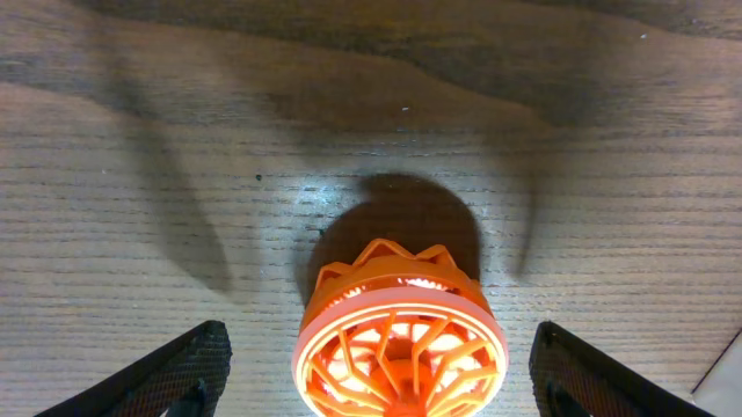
> I need to know whether the orange toy is less than 3 centimeters from the hand's fingertips. (yes/no)
yes
